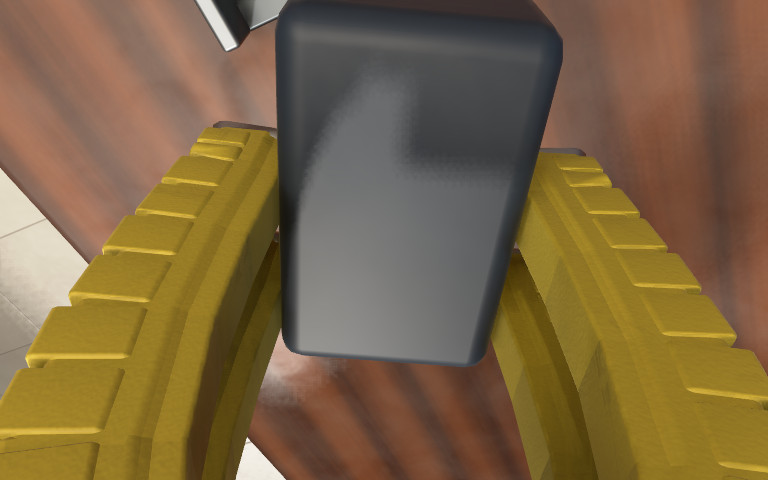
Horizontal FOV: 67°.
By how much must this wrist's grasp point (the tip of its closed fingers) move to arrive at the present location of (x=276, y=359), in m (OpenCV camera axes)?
(-0.073, 0.083, 0.234)

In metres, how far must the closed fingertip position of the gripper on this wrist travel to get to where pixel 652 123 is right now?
0.19

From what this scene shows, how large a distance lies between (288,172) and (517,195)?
0.149 feet

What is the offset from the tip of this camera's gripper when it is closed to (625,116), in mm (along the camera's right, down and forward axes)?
(113, -55, 131)

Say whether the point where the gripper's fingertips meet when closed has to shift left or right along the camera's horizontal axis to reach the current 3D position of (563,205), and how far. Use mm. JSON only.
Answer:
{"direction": "right", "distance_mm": 34}

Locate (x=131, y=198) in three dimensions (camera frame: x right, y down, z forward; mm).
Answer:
(-135, -22, 311)

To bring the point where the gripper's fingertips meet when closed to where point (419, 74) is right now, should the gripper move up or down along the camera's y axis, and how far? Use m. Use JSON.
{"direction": "up", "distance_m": 0.025}

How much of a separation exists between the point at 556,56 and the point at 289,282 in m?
0.07

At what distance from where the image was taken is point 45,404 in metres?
0.07

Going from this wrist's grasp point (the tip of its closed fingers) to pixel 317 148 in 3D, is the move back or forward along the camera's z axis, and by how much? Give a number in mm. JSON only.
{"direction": "back", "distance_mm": 37}

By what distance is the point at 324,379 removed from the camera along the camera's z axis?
39.1 cm

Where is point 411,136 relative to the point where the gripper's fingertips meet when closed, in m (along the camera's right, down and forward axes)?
(0.003, -0.015, -0.039)

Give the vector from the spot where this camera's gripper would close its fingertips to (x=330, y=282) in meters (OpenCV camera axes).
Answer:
(-0.014, 0.013, -0.019)

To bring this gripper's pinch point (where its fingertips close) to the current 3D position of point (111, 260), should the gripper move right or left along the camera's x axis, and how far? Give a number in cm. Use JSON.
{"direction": "left", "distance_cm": 4.5}

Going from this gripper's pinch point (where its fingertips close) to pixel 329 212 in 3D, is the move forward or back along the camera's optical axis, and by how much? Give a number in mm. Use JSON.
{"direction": "back", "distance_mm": 29}

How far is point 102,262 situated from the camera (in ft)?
0.30

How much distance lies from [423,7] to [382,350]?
0.255 feet

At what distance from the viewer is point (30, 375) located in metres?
0.07

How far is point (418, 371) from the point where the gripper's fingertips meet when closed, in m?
0.26

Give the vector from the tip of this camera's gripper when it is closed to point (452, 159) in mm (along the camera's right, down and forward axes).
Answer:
(11, -11, -36)
